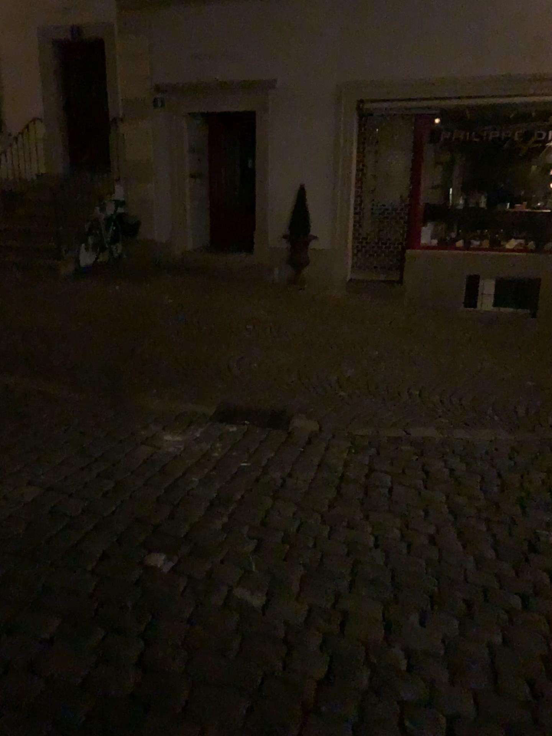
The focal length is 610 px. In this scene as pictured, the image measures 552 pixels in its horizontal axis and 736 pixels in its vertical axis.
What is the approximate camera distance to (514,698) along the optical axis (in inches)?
73.1

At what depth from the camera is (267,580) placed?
92.8 inches

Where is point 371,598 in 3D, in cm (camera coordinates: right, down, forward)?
(36, 90, 231)

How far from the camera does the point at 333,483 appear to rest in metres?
3.34

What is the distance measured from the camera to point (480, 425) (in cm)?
450

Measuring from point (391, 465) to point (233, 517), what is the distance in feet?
3.92

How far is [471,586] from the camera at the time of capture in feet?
8.01

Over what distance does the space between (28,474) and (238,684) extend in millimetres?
1694

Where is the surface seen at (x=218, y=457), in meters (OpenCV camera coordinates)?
(-0.32, 0.56, 3.54)

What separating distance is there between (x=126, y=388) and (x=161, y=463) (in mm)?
1334

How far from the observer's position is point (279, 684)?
1.84 m

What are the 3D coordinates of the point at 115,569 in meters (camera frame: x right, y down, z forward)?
(-0.61, 0.79, 2.32)

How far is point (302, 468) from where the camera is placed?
11.5 ft

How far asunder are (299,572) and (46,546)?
1.01 m

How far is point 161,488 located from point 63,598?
96 centimetres

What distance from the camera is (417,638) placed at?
2096 mm

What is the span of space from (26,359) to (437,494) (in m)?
3.44

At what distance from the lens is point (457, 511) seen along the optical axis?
3096mm
